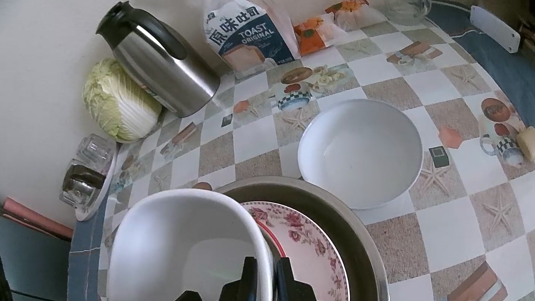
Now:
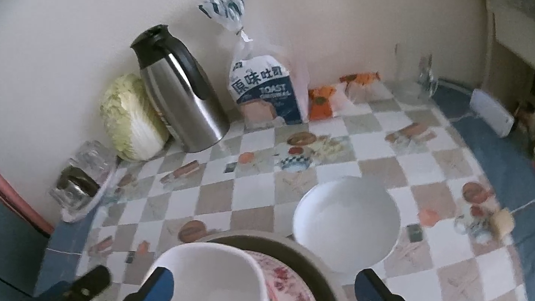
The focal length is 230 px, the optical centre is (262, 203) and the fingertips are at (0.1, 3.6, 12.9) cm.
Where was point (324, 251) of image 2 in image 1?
[339, 187]
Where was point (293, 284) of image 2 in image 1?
[309, 230]
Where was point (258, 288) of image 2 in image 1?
[248, 232]
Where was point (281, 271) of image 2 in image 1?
[294, 218]
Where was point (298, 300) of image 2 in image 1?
[318, 248]
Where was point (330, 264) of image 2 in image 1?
[348, 201]
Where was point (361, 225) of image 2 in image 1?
[377, 153]
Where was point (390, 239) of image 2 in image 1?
[412, 165]
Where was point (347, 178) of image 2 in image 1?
[352, 103]
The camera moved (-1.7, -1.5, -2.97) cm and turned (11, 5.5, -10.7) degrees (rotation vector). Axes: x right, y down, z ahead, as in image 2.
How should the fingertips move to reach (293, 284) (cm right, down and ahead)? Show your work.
In image 1: (309, 230)
Lens distortion: too large to triangulate
Depth ≈ 21.0 cm
Right of the camera ≈ 3.0 cm
Down from the camera ≈ 7.7 cm
From the fingertips = (right, down, depth) - fingertips = (3.0, 7.7, 21.0) - (0.1, 3.6, 12.9) = (2.9, 4.1, 8.1) cm
Would closing now pinch that exact spot? no
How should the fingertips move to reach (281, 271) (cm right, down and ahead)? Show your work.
In image 1: (294, 218)
Lens distortion: too large to triangulate
Depth ≈ 22.0 cm
Right of the camera ≈ 2.0 cm
Down from the camera ≈ 6.8 cm
From the fingertips = (right, down, depth) - fingertips = (2.0, 6.8, 22.0) - (0.1, 3.6, 12.9) = (1.9, 3.2, 9.1) cm
Would closing now pinch that exact spot? no
